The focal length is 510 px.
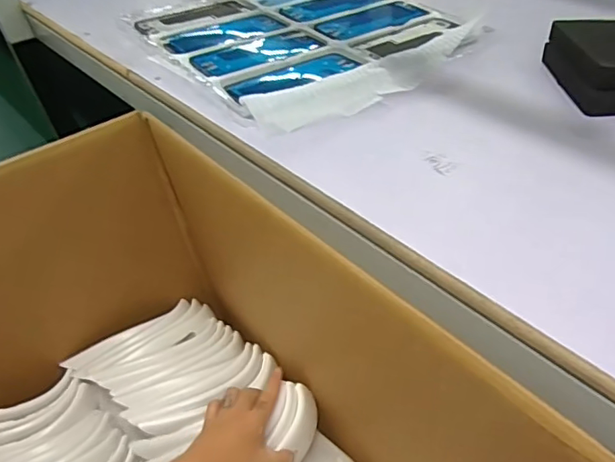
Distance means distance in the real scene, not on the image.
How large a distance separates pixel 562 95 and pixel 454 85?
12.0 cm

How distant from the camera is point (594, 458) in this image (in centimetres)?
25.9

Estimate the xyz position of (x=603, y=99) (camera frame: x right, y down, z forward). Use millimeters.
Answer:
(301, -134, 499)

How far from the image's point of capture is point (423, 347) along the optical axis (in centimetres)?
35.7

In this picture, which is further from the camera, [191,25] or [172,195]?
[191,25]

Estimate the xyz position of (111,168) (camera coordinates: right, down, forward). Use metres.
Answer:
(-0.232, -0.073, 0.659)

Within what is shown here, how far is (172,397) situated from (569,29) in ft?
2.139

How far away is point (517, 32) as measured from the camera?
670 millimetres

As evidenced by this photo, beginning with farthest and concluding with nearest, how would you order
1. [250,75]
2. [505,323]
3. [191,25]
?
[191,25] > [250,75] > [505,323]

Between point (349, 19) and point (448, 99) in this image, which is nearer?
point (448, 99)

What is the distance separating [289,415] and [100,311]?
0.323 meters

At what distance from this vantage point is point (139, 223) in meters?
0.718

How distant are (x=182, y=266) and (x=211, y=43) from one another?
310mm

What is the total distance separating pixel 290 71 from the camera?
24.98 inches

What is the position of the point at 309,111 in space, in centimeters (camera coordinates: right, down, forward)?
(0.5, -12.2, 54.7)

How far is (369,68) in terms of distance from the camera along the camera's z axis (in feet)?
1.948

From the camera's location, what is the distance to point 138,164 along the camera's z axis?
67.7 cm

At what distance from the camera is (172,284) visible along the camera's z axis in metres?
0.785

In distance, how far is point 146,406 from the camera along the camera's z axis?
0.638 m

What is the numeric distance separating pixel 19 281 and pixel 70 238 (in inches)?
3.03

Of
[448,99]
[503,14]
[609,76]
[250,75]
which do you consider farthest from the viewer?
[503,14]

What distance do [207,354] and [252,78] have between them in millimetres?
363

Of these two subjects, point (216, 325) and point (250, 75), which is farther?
point (216, 325)
